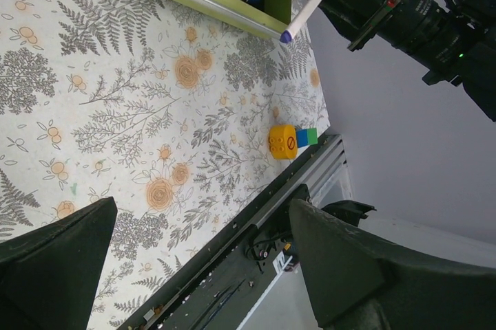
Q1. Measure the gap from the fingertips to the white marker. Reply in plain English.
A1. Estimated at 24.3 centimeters.

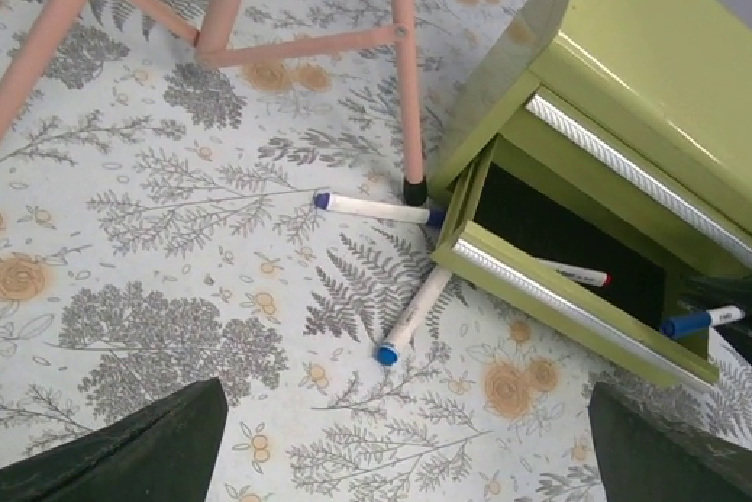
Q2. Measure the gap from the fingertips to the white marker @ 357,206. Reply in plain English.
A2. Estimated at 34.2 centimeters.

